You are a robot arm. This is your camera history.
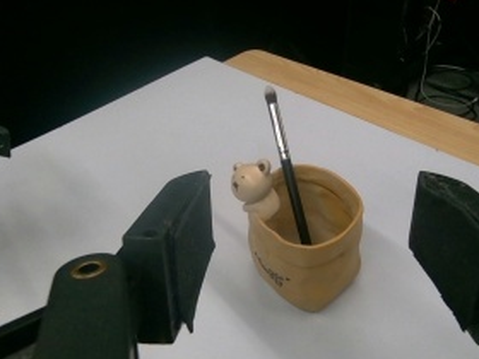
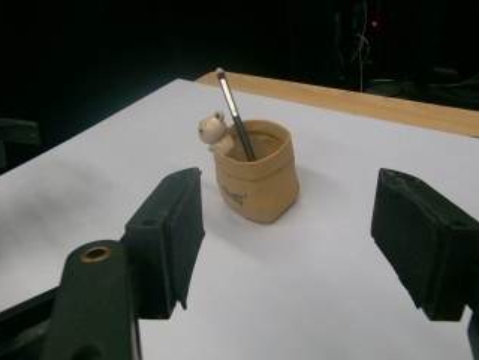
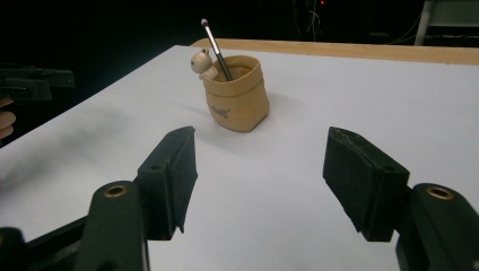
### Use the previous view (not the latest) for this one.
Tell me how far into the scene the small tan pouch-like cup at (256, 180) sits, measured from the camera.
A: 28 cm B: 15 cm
A

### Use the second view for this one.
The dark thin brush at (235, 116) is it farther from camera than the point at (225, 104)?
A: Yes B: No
B

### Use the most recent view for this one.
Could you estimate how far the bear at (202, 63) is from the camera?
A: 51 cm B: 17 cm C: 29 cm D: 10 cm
C

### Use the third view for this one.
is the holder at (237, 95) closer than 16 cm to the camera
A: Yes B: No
B

